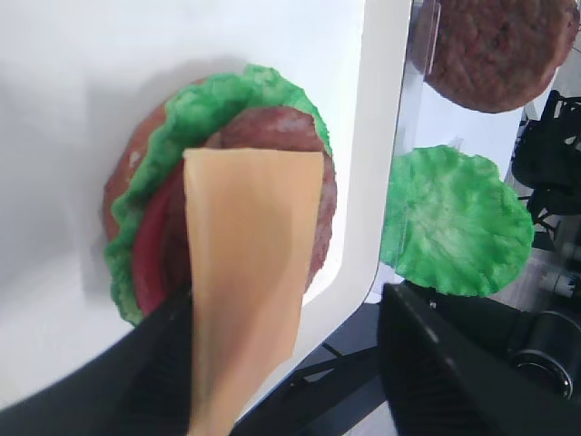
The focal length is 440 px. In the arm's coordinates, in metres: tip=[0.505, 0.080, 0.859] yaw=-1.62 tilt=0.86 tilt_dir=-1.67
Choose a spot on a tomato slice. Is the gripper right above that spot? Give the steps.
Tomato slice: pixel (150, 282)
Going straight down, the gripper lands at: (128, 217)
Gap right in the picture ≈ -0.016 m, ignoring height (the point only appears right of the landing spot because of the viewpoint)
Gap up in the picture ≈ -0.006 m
Picture right, in the arm's axes = (cos(yaw), sin(yaw)) = (cos(-1.62), sin(-1.62)) = (-0.049, -0.999)
Picture up, in the arm's axes = (-sin(yaw), cos(yaw)) = (0.999, -0.049)
Move = gap right × picture right + gap up × picture up = -0.016 × (-0.049, -0.999) + (-0.006) × (0.999, -0.049) = (-0.005, 0.016) m
New position = tip + move = (0.505, 0.080) + (-0.005, 0.016) = (0.500, 0.096) m
Distance to move = √((-0.005)² + 0.016²) = 0.017 m
Lined up (within 0.02 m)? 0.017 < 0.02, so yes
